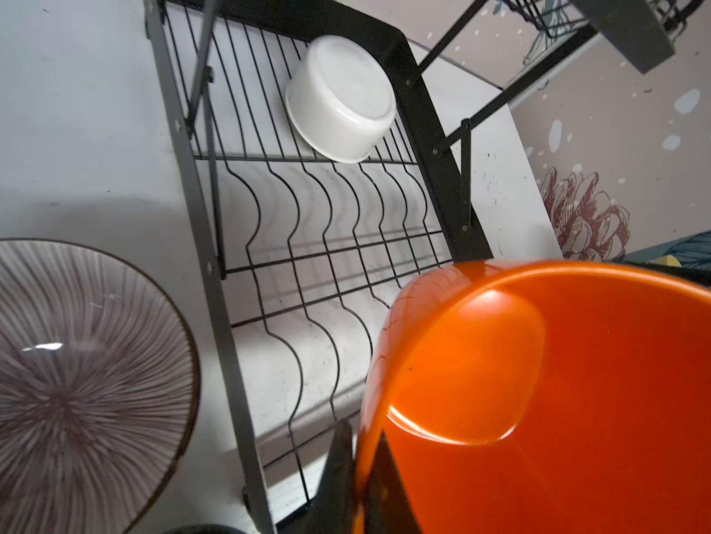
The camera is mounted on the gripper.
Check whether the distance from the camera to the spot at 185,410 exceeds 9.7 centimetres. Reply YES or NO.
YES
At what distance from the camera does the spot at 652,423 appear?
10.6 centimetres
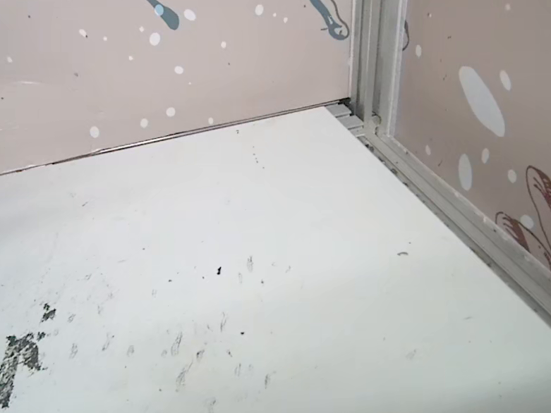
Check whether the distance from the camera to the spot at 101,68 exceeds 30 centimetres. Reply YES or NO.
YES
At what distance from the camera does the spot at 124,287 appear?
29.8 centimetres
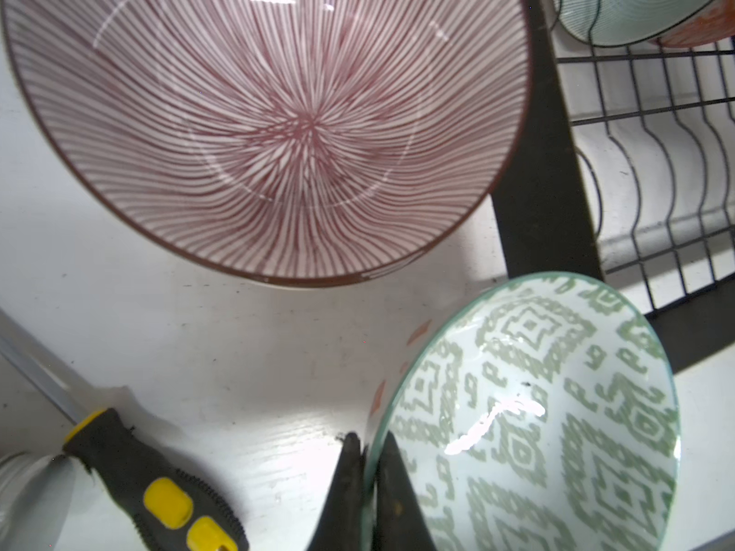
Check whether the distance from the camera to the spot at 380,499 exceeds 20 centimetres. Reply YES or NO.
NO
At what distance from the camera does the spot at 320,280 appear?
6.5 centimetres
